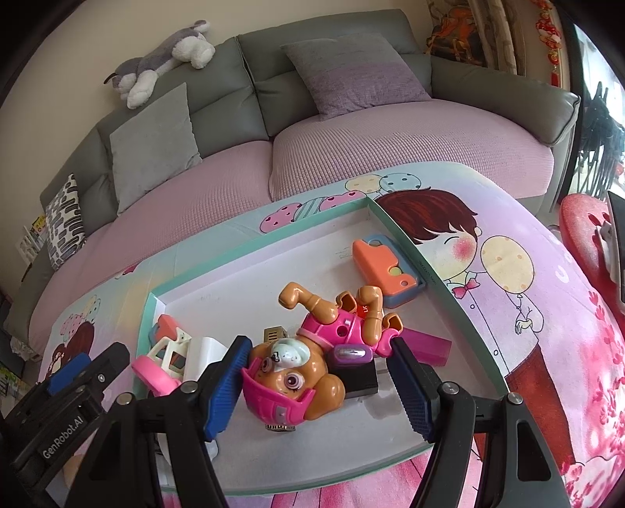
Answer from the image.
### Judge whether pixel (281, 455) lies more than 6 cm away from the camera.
Yes

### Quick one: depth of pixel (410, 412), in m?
0.078 m

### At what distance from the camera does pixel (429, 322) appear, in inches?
6.7 in

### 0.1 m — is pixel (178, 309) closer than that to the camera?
No

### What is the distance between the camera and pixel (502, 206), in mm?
219 mm

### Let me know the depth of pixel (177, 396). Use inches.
2.6 in

